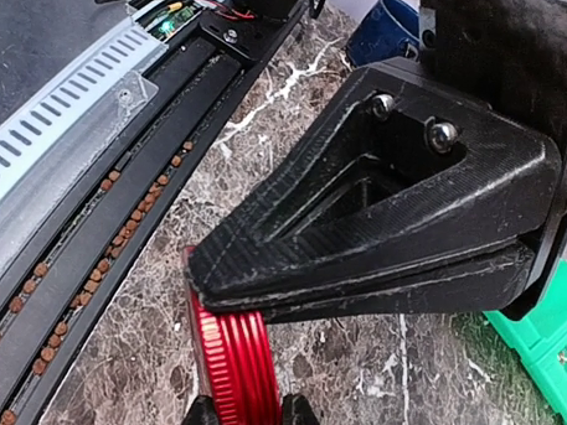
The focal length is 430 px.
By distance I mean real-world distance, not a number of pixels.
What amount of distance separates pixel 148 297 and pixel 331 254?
186 millimetres

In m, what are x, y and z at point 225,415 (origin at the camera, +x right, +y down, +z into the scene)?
(-0.011, 0.042, 0.080)

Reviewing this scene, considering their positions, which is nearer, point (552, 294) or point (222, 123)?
point (222, 123)

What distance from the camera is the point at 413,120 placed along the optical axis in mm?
98

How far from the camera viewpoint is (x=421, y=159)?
101mm

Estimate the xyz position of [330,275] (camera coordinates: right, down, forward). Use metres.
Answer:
(0.009, 0.012, 0.083)

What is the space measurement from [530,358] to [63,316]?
1.341 ft

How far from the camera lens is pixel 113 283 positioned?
233 millimetres

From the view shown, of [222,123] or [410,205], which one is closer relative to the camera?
[410,205]

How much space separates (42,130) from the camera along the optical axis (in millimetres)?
248

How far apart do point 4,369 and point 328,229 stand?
0.19m

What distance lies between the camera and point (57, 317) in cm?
20.6

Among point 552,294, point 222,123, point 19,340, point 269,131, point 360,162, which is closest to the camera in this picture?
point 360,162

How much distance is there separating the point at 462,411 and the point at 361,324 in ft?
0.44

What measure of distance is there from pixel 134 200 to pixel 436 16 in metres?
0.22

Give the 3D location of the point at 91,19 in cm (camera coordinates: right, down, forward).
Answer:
(-16.4, -16.8, 31.5)

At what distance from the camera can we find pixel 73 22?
0.994ft

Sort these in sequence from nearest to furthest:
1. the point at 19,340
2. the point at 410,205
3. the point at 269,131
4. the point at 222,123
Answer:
the point at 410,205, the point at 19,340, the point at 222,123, the point at 269,131

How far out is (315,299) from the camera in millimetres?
86

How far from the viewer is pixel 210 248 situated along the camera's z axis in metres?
0.09

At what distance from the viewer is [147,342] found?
8.96 inches

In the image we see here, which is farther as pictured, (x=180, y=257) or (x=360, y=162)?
(x=180, y=257)

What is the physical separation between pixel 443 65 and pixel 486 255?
5.2 cm
